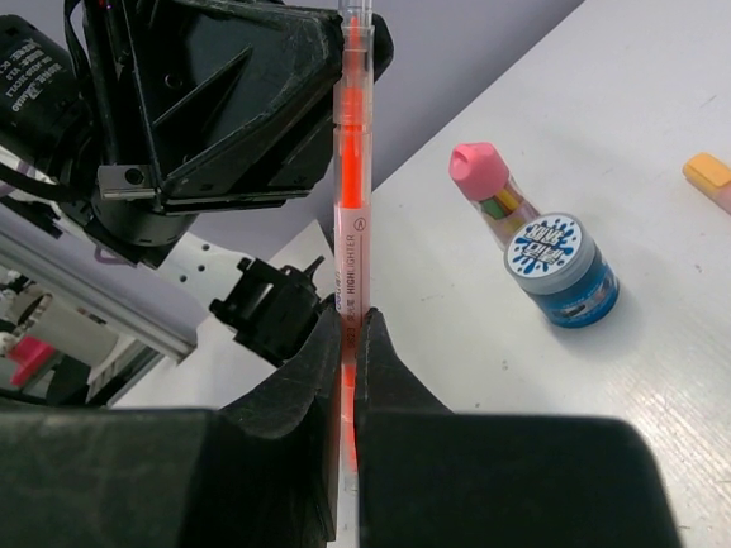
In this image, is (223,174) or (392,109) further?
(392,109)

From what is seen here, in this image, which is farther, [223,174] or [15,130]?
[15,130]

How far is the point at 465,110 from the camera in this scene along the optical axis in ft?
2.273

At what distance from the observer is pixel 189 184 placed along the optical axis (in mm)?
157

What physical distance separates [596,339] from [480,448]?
14.95 inches

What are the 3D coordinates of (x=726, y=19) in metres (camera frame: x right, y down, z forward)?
(0.357, -0.252, 0.474)

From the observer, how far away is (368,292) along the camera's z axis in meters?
0.136

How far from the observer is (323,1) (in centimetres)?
62.5

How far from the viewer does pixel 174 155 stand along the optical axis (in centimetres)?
16.1

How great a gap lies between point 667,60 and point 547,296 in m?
0.324

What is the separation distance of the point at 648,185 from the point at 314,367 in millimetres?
421

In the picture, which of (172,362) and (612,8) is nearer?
(612,8)

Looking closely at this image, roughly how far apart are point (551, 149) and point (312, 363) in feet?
1.644

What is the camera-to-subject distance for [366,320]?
0.136 metres

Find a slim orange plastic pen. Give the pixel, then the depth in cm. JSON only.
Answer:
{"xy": [350, 149], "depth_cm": 12.1}

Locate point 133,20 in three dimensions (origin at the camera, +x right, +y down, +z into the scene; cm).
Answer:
(-7.9, -8.6, 16.7)

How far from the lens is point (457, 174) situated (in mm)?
395

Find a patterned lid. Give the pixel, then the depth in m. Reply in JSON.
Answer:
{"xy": [563, 263], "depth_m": 0.344}

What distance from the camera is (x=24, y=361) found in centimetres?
124.7
